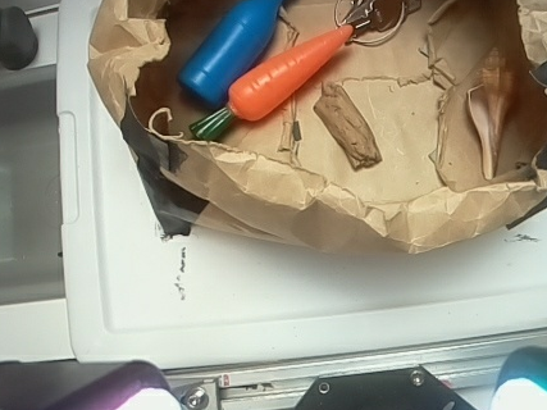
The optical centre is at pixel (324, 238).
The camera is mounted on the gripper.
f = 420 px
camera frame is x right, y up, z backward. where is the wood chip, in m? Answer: 0.016, 0.079, -0.293
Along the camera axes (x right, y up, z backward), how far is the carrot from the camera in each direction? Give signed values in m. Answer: -0.023, 0.112, -0.281
